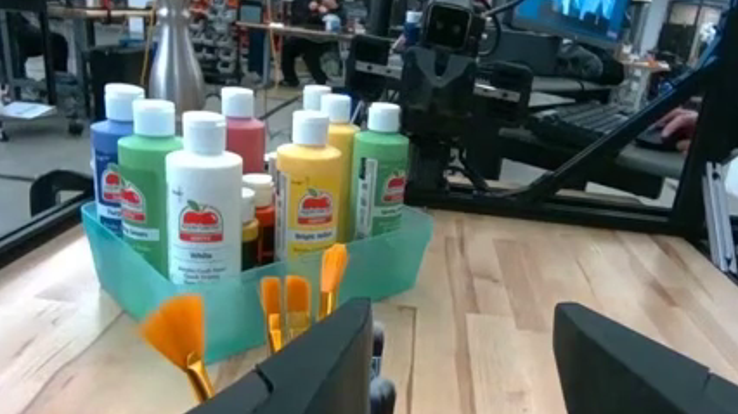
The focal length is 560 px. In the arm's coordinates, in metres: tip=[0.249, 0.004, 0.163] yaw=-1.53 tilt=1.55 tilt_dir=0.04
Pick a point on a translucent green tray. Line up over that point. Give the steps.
Translucent green tray: pixel (387, 255)
Where the gripper would land: below the picture
Error right in the picture ≈ -0.018 m
Error up in the picture ≈ 0.309 m
Picture right, in the arm's axes = (cos(yaw), sin(yaw)) = (cos(-1.53), sin(-1.53)) = (0.041, -0.999)
Picture up, in the arm's axes = (-sin(yaw), cos(yaw)) = (0.999, 0.041)
Move = error right · picture right + error up · picture up = -0.018 · (0.041, -0.999) + 0.309 · (0.999, 0.041) = (0.308, 0.031) m
Goal = tip + move = (0.249, 0.004) + (0.308, 0.031) = (0.557, 0.035) m
Length of the move = √(0.308² + 0.031²) = 0.310 m
Lined up before moving (within 0.02 m)? 0.310 ≥ 0.02, so no
